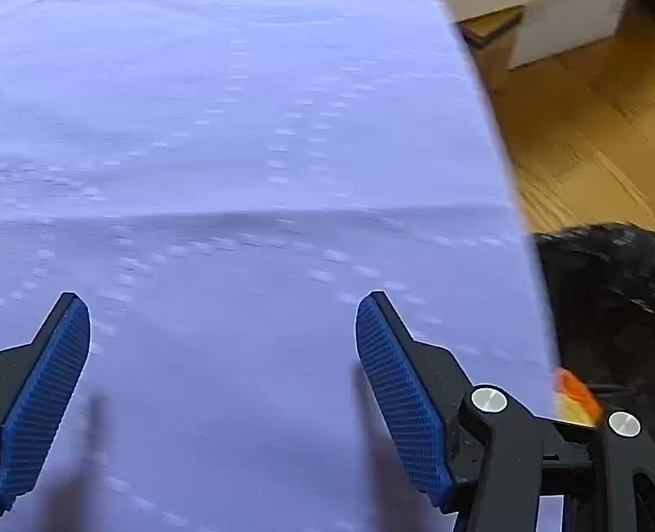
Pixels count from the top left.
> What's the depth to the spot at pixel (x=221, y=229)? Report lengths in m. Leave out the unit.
0.156
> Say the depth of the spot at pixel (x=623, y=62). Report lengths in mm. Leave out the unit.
1247
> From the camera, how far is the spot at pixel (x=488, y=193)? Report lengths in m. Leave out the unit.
0.167
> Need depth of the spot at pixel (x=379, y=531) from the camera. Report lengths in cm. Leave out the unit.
11.0
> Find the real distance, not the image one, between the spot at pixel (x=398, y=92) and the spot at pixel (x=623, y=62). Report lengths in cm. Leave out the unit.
147.7
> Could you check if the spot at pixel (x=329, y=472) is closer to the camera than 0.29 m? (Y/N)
Y
